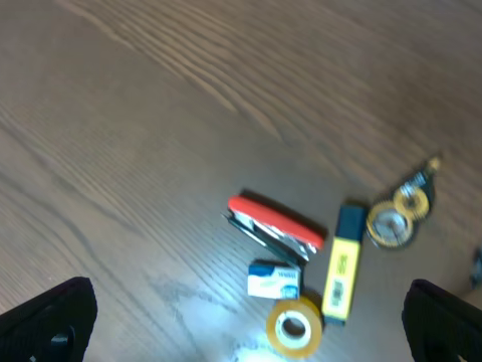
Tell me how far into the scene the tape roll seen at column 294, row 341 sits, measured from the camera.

31.9 cm

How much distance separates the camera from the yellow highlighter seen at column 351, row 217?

31.2 cm

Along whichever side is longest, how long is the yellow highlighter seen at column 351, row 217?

11.5 cm

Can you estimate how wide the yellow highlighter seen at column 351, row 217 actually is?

2.6 cm

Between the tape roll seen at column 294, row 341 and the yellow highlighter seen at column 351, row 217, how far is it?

13.4 cm

